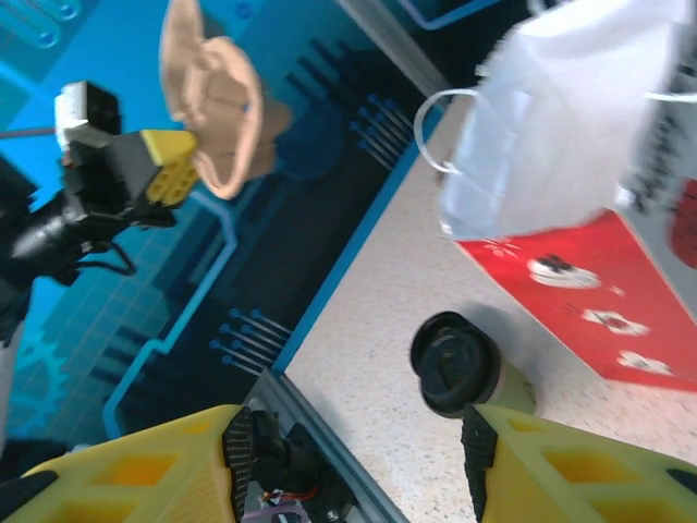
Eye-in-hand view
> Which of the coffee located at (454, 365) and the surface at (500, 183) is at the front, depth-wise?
The surface at (500, 183) is closer to the camera.
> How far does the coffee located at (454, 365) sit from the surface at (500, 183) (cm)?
Around 17.2 centimetres.
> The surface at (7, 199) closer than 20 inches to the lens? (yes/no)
yes
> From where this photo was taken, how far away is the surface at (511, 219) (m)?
0.334 metres or so.
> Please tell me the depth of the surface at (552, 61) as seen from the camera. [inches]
Close to 13.5 inches.
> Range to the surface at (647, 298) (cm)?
The surface at (647, 298) sits about 25.7 centimetres away.
